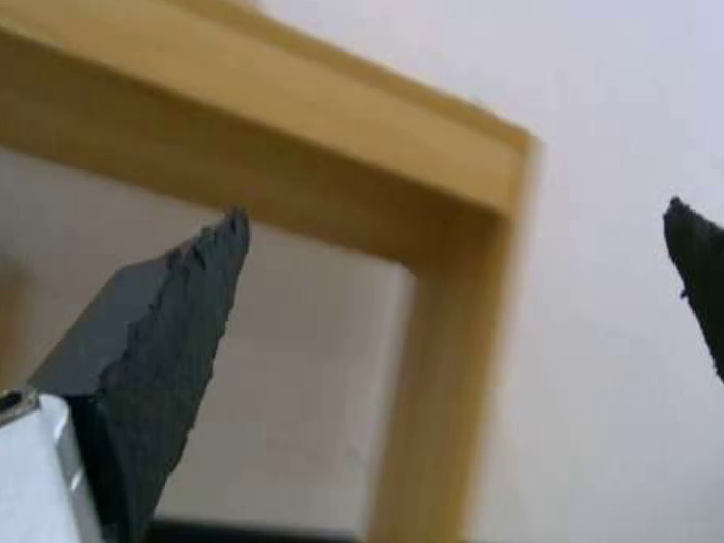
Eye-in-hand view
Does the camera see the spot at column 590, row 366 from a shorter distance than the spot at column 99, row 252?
No
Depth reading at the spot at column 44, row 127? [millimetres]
987 mm
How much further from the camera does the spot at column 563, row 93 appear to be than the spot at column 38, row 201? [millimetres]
240 mm
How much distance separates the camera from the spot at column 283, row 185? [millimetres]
1086 mm
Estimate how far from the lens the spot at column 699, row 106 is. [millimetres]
1411 mm
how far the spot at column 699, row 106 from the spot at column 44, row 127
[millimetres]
1638 mm
